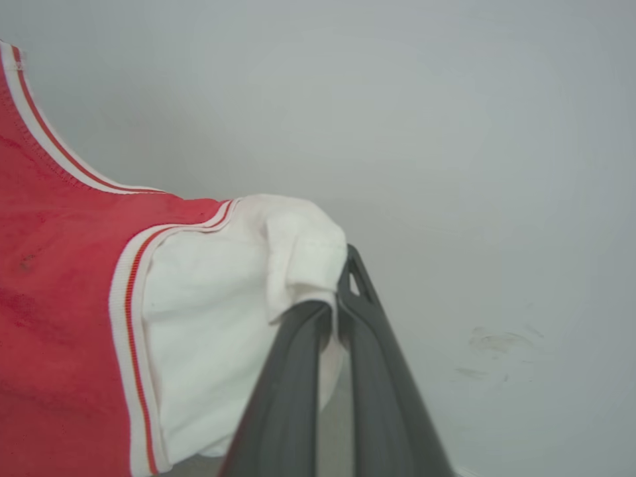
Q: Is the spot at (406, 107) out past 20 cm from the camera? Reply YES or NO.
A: YES.
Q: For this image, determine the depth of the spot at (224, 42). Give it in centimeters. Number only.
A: 35.6
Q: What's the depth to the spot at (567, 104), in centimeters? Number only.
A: 28.5
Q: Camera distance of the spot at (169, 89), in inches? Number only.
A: 15.7
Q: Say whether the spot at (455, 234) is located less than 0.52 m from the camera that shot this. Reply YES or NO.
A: YES.
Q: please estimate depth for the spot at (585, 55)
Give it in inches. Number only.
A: 10.7
